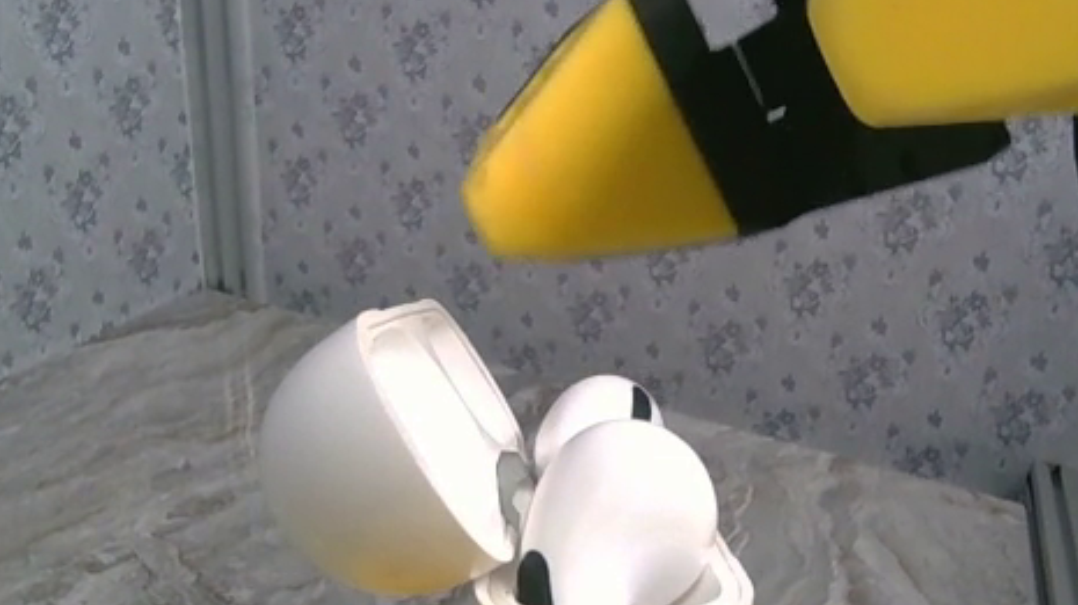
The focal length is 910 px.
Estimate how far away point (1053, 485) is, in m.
0.665
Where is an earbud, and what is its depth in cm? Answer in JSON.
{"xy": [622, 515], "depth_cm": 7.0}
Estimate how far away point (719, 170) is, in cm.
20.2
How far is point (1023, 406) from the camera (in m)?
0.683
